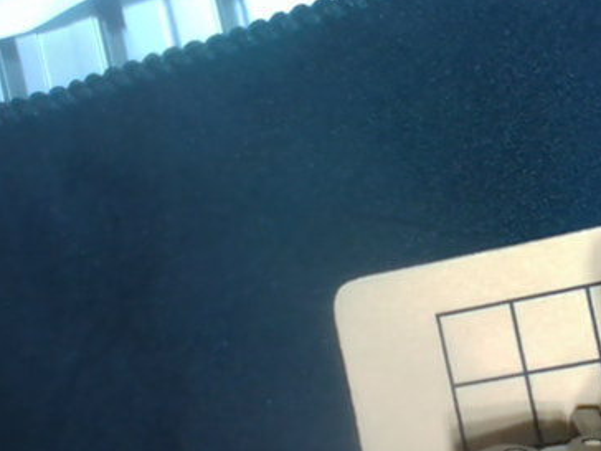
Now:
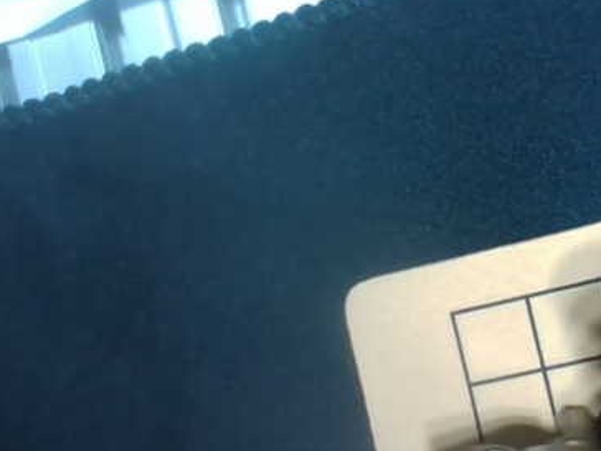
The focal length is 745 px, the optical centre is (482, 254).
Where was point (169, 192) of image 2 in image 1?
[167, 187]
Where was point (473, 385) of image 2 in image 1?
[456, 386]
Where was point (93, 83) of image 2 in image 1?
[95, 78]
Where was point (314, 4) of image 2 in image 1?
[309, 4]
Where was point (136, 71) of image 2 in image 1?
[136, 67]
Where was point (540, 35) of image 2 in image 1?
[531, 40]
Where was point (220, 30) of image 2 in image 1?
[218, 28]
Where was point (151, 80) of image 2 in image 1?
[151, 76]
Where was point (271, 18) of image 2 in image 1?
[267, 18]
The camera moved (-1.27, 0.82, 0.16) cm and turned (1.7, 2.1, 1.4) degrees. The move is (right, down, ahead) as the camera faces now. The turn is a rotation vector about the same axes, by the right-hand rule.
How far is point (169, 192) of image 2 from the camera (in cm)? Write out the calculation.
Same point in image 1: (167, 187)
Lens distortion: small
Without the rotation = (167, 187) rotated by (-1.7, -2.1, -1.4) degrees = (134, 216)
Disparity in x = 134 - 169 = -35 px
Pixels from centre = 134 - 482 = -348 px
Depth = (focal length × move right - pixels from centre × move ahead) / disparity = (745 × (-1.27) - (-348) × 0.16) / (-35) = (-946.15 - (-55.68)) / (-35) = -890.47 / (-35) = 25.4 cm
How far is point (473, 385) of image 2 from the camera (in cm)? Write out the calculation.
Same point in image 1: (456, 386)
Lens distortion: small
Without the rotation = (456, 386) rotated by (-1.7, -2.1, -1.4) degrees = (432, 410)
Disparity in x = 432 - 473 = -41 px
Pixels from centre = 432 - 482 = -50 px
Depth = (focal length × move right - pixels from centre × move ahead) / disparity = (745 × (-1.27) - (-50) × 0.16) / (-41) = (-946.15 - (-8)) / (-41) = -938.15 / (-41) = 22.9 cm
